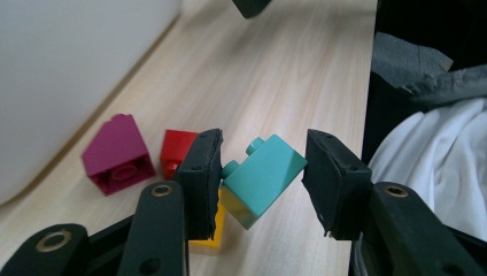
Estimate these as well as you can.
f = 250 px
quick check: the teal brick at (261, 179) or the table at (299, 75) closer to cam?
The teal brick
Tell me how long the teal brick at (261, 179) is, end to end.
Approximately 32 millimeters
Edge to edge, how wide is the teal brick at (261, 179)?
Approximately 16 millimeters
